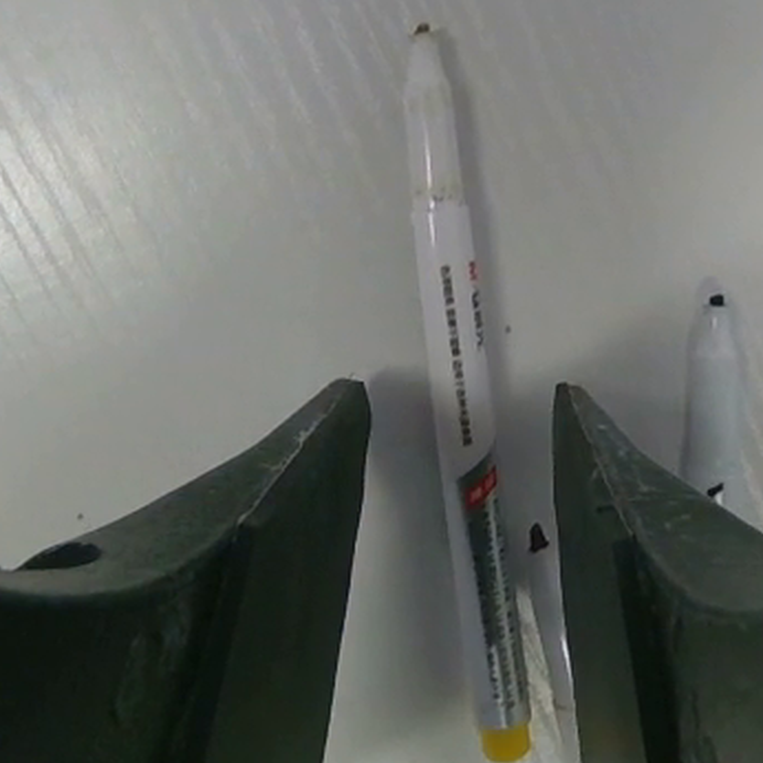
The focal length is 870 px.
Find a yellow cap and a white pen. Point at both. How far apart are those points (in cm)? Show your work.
Yellow cap: pixel (503, 746), depth ≈ 15.4 cm
White pen: pixel (448, 292), depth ≈ 14.9 cm
Offset across the image ≈ 8.2 cm
Depth offset = 15.4 − 14.9 = 0.5 cm
Straight-line distance = √(offset across the image² + depth offset²) = √(8.2² + 0.5²) = 8.2 cm
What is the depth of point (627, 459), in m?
0.105
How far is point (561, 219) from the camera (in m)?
0.151
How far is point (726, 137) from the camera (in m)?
0.151
